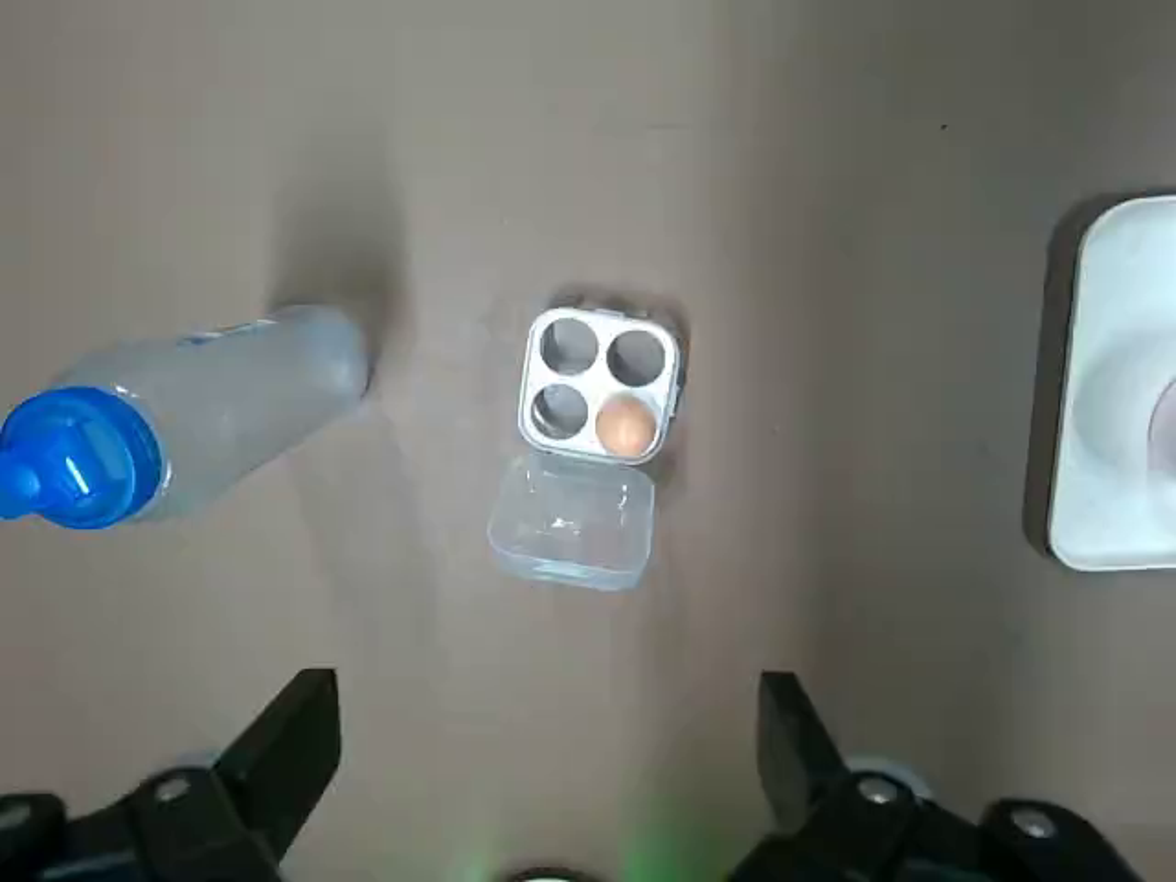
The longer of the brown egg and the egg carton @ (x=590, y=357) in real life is the egg carton.
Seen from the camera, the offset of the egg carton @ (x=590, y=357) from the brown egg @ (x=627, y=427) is 2 cm left, 5 cm up and 3 cm forward.
